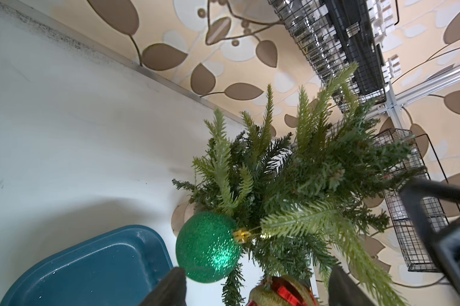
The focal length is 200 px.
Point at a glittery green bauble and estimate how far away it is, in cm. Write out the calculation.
Location: (208, 251)
Edges: (176, 240), (239, 254)
Span in pixels = √((239 − 176)² + (254 − 240)²) = 65 px
Real span ≈ 5.4 cm
Depth = focal length × real span ÷ span in pixels = 200 × 5.4 ÷ 65 = 16.6 cm
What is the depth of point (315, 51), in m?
0.304
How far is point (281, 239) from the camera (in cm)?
22.0
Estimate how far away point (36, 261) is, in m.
0.252
